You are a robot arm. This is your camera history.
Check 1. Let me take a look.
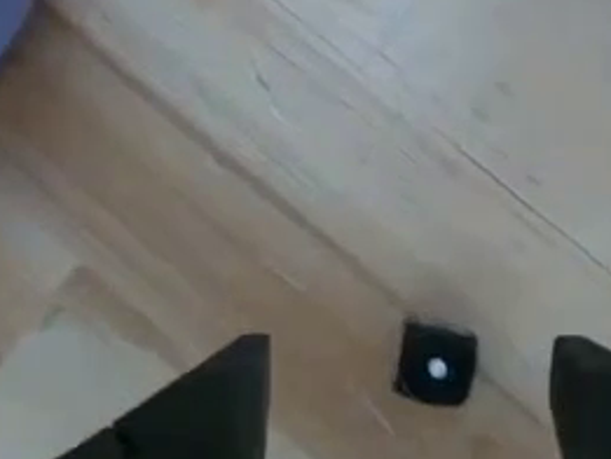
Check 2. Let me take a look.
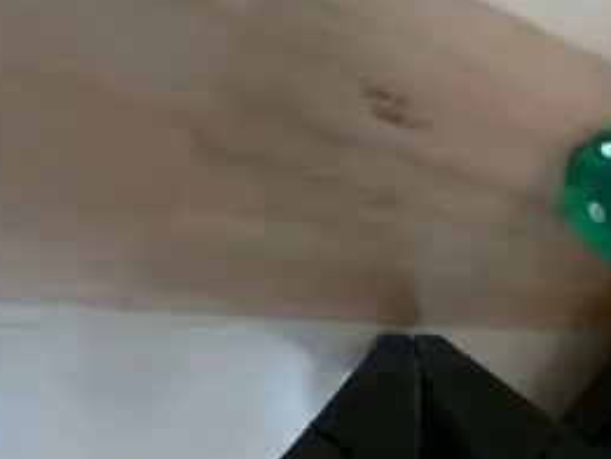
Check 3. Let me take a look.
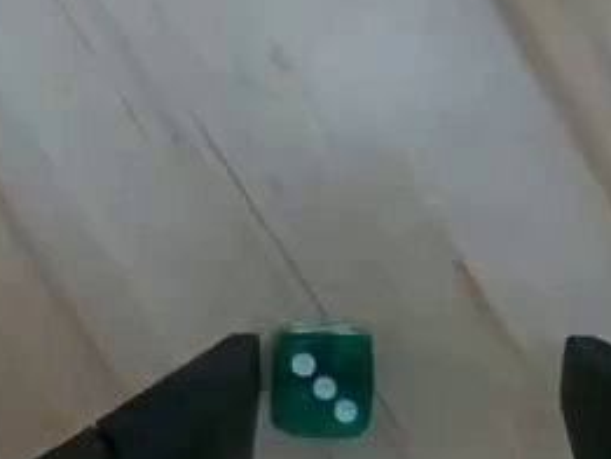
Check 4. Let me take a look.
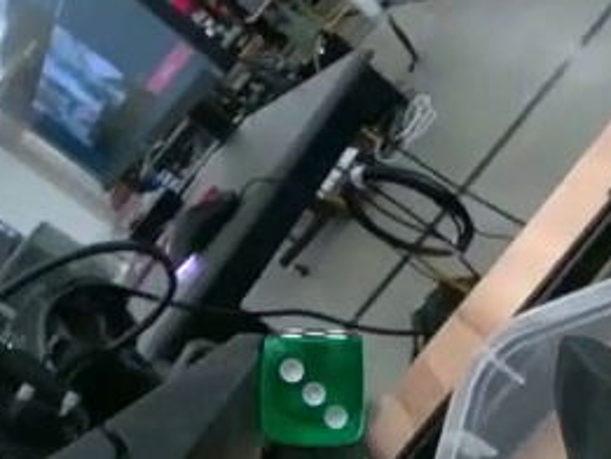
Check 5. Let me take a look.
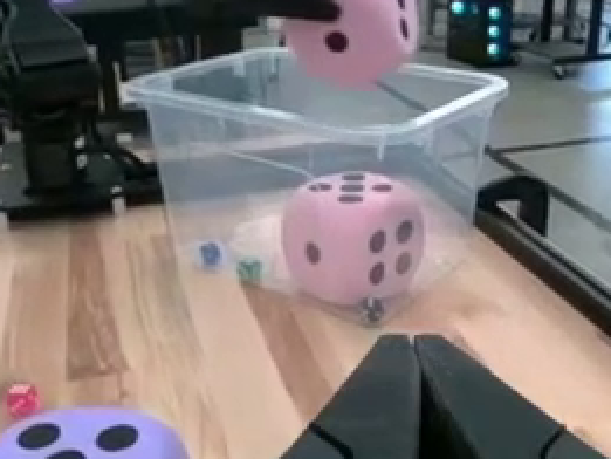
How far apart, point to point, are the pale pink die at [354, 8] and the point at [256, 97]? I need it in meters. The distance is about 0.196 m.
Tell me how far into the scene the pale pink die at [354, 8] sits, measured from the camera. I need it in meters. About 0.518 m.
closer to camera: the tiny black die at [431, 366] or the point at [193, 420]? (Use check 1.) The point at [193, 420] is closer.
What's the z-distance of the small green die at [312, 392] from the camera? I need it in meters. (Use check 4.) Looks like 0.106 m.
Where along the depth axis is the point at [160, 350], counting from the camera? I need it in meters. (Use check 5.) 0.523 m.
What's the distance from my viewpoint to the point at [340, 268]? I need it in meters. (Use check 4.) Depth: 3.302 m.
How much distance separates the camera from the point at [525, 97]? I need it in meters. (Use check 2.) Depth: 0.090 m.
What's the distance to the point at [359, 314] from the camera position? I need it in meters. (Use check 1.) The point at [359, 314] sits about 0.152 m away.
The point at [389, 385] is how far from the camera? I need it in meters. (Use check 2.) It's roughly 0.085 m from the lens.
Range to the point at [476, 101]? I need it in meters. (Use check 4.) The point at [476, 101] sits about 3.266 m away.
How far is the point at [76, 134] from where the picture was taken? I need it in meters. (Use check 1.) Roughly 0.156 m from the viewpoint.
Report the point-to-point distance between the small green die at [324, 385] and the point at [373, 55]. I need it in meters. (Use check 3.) It's about 0.050 m.
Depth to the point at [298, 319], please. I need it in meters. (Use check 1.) About 0.153 m from the camera.
